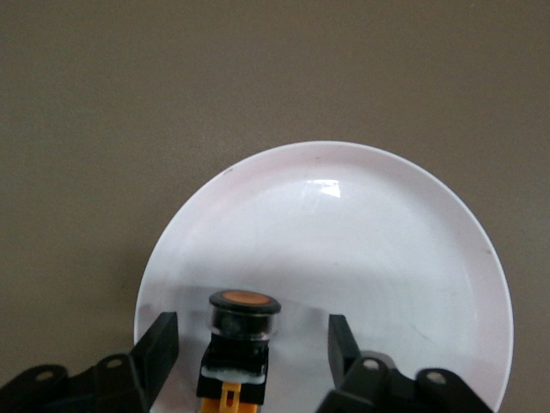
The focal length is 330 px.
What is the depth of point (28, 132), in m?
0.18
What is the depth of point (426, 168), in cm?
18.7
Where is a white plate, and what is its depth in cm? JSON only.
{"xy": [327, 227], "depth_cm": 17.9}
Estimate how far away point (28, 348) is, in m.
0.17
